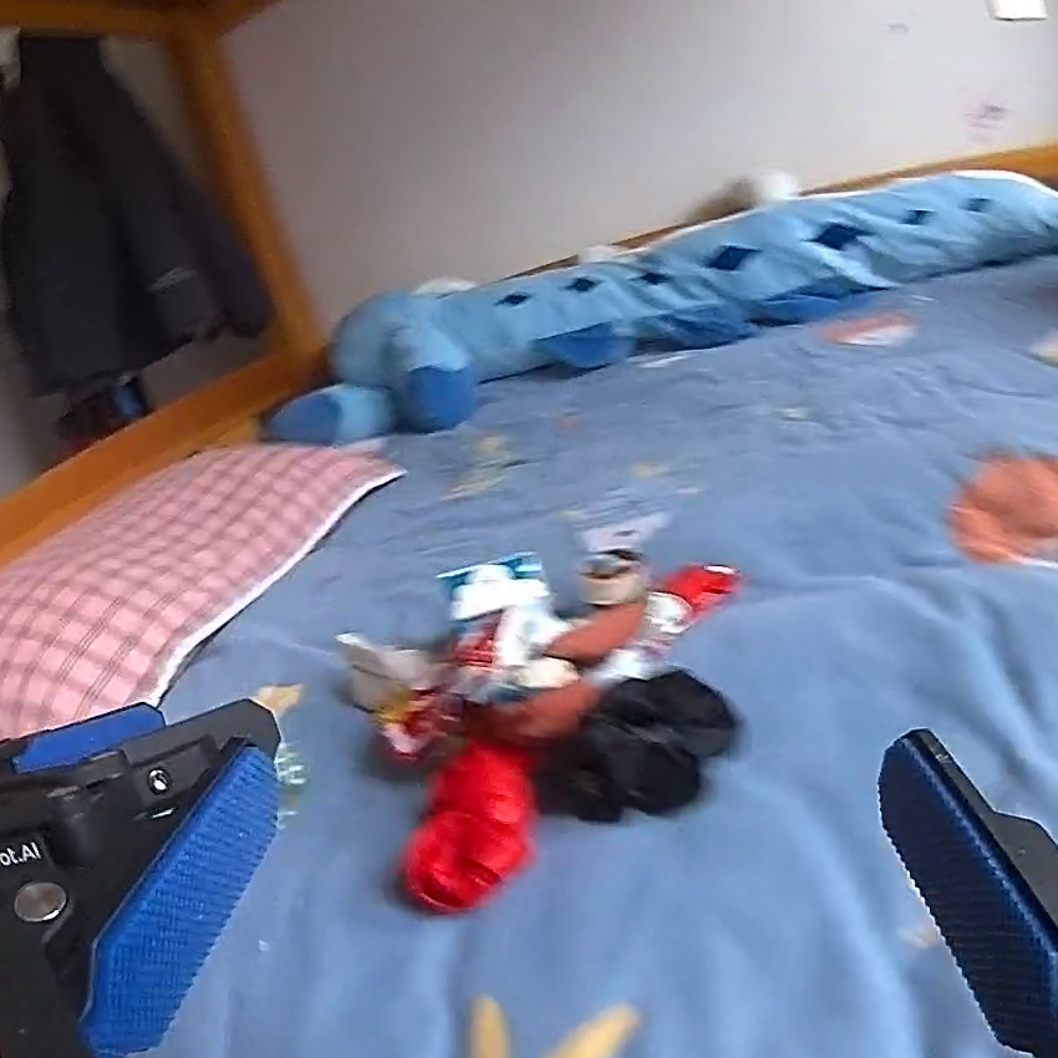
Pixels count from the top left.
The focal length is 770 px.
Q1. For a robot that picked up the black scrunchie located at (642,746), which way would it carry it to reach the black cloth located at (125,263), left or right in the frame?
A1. left

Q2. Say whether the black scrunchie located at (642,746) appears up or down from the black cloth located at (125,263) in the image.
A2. down

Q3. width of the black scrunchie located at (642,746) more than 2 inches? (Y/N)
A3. Y

